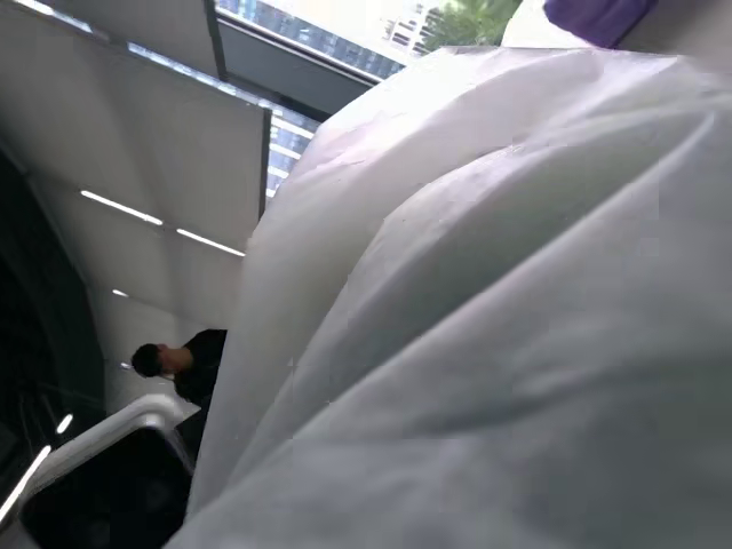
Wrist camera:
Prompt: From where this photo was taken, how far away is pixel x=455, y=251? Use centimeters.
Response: About 6.3 cm.

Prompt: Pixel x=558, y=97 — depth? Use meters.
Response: 0.076 m from the camera.

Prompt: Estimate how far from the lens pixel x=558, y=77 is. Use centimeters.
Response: Depth: 7.8 cm.

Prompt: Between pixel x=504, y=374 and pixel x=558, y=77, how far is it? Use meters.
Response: Around 0.055 m.

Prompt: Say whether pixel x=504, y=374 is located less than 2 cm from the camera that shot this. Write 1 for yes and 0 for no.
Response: 0

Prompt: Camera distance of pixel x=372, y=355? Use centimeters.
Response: Its depth is about 6.5 cm.

